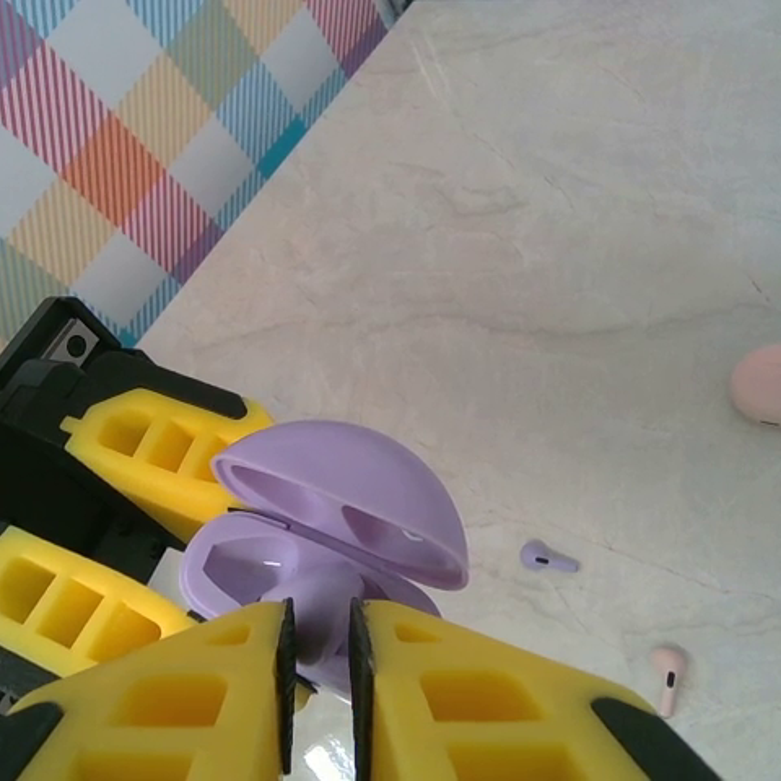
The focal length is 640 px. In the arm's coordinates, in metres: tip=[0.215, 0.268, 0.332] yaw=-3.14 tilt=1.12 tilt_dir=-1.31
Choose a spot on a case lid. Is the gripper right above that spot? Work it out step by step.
Case lid: at (342, 484)
Spot straight below the gripper: (344, 644)
Gap right in the image ≈ 0.005 m
Gap up in the image ≈ 0.022 m
Image right, in the arm's axes = (cos(yaw), sin(yaw)) = (cos(-3.14), sin(-3.14)) = (-1.000, -0.002)
Image up, in the arm's axes = (-sin(yaw), cos(yaw)) = (0.002, -1.000)
Move = gap right * image right + gap up * image up = 0.005 * (-1.000, -0.002) + 0.022 * (0.002, -1.000) = (-0.005, -0.022) m
Goal = tip + move = (0.215, 0.268) + (-0.005, -0.022) = (0.210, 0.246) m
Distance to move = sqrt((-0.005)^2 + (-0.022)^2) = 0.023 m
Lined up (within 0.02 m)? 0.023 >= 0.02, so no
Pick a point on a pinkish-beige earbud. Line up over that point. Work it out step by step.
Pinkish-beige earbud: at (667, 658)
Spot straight below the gripper: (344, 644)
Gap right in the image ≈ 0.038 m
Gap up in the image ≈ 0.048 m (measured parallel to the ground, though from here the point appears below the landing spot)
Image right, in the arm's axes = (cos(yaw), sin(yaw)) = (cos(-3.14), sin(-3.14)) = (-1.000, -0.002)
Image up, in the arm's axes = (-sin(yaw), cos(yaw)) = (0.002, -1.000)
Move = gap right * image right + gap up * image up = 0.038 * (-1.000, -0.002) + 0.048 * (0.002, -1.000) = (-0.038, -0.048) m
Goal = tip + move = (0.215, 0.268) + (-0.038, -0.048) = (0.177, 0.220) m
Distance to move = sqrt((-0.038)^2 + (-0.048)^2) = 0.061 m
Already lined up (within 0.02 m)? 0.061 >= 0.02, so no
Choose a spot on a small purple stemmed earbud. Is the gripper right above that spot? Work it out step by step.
Small purple stemmed earbud: at (537, 557)
Spot straight below the gripper: (344, 644)
Gap right in the image ≈ -0.017 m (measured parallel to the ground, though from here the point appears right of the landing spot)
Gap up in the image ≈ 0.112 m
Image right, in the arm's axes = (cos(yaw), sin(yaw)) = (cos(-3.14), sin(-3.14)) = (-1.000, -0.002)
Image up, in the arm's axes = (-sin(yaw), cos(yaw)) = (0.002, -1.000)
Move = gap right * image right + gap up * image up = -0.017 * (-1.000, -0.002) + 0.112 * (0.002, -1.000) = (0.017, -0.112) m
Goal = tip + move = (0.215, 0.268) + (0.017, -0.112) = (0.232, 0.156) m
Distance to move = sqrt(0.017^2 + (-0.112)^2) = 0.113 m
Lined up (within 0.02 m)? 0.113 >= 0.02, so no
